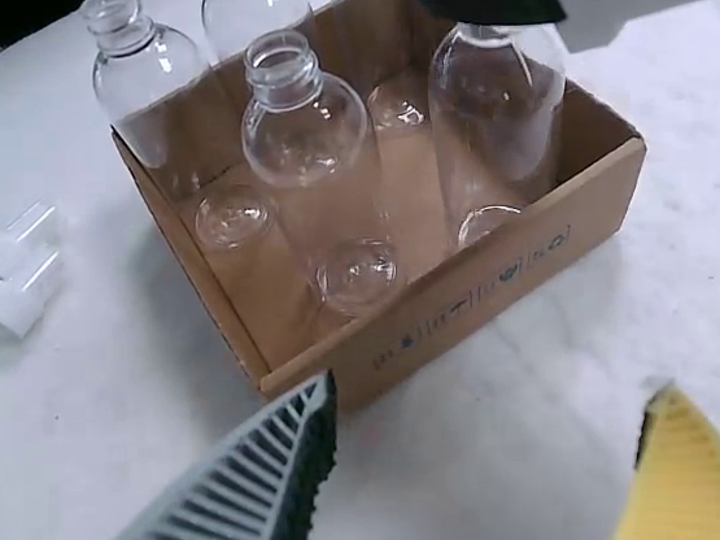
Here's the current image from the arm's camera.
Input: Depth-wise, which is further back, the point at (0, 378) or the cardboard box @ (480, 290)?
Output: The point at (0, 378) is deeper.
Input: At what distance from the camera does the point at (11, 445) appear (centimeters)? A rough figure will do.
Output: 31 cm from the camera.
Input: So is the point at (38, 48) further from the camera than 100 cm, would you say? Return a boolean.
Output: False
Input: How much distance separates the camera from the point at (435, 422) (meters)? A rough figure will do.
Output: I'd estimate 0.26 m.
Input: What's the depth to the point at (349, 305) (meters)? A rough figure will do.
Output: 0.29 m, roughly.
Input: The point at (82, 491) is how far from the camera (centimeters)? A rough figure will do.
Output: Around 28 cm.
